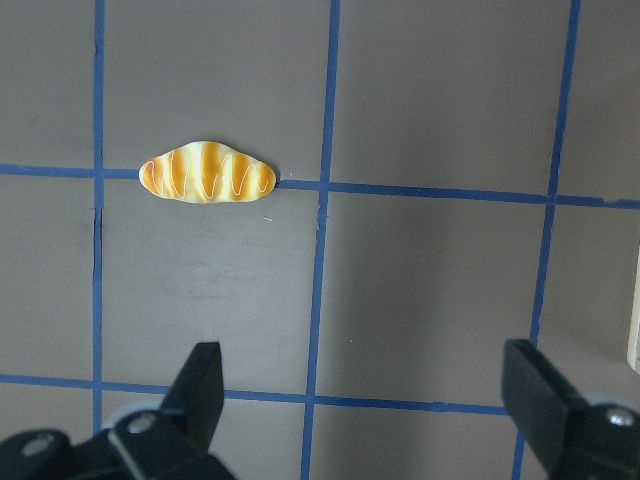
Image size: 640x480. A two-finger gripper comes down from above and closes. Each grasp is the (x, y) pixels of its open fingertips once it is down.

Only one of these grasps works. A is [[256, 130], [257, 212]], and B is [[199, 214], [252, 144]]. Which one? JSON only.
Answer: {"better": "B", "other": "off_balance"}

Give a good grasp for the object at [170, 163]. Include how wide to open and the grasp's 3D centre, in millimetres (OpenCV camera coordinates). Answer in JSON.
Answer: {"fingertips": [[209, 131], [212, 212]], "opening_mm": 80, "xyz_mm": [-116, -65, 462]}

